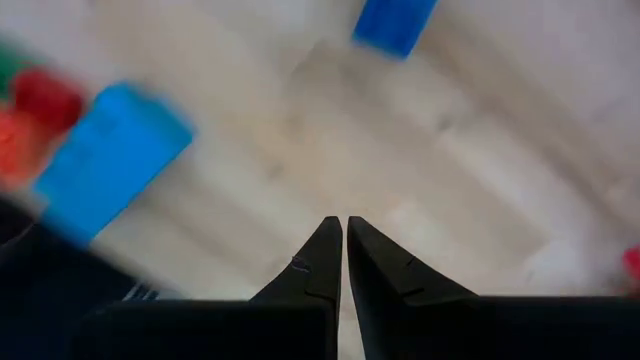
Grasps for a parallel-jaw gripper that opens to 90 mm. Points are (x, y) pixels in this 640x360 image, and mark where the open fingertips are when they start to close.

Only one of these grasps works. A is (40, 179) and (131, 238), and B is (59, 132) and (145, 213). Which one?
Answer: B

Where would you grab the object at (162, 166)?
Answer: [[66, 126], [158, 200]]

